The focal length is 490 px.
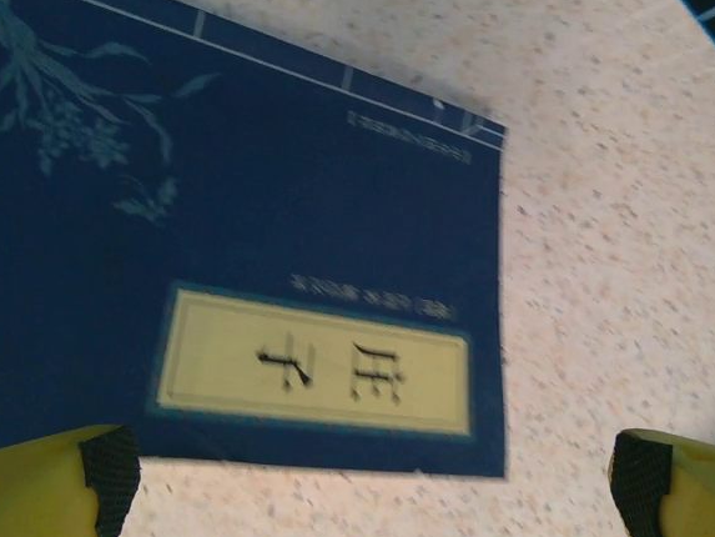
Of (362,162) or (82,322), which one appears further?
(362,162)

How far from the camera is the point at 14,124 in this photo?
0.126 metres

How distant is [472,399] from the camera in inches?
6.07

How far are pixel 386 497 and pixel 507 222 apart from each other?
4.78 inches

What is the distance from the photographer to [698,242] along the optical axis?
0.822 ft

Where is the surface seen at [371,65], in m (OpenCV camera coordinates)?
(0.005, -0.075, 0.180)

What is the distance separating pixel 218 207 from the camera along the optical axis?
0.143m

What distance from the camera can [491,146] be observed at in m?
0.186

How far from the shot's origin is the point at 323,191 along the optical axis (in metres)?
0.156

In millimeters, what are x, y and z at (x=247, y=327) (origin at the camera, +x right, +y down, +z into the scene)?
(-30, 16, 134)

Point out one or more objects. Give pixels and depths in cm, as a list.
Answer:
- yellow label (320, 369): 13.8 cm
- navy book (214, 212): 14.2 cm

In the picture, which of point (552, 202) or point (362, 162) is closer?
point (362, 162)

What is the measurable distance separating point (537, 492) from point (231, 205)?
0.593ft

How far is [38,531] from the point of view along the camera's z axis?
0.069 meters

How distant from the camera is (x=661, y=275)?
24.1cm

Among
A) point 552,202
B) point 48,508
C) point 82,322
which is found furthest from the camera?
point 552,202

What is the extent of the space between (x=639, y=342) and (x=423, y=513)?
135mm

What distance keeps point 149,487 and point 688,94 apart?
30.0 cm
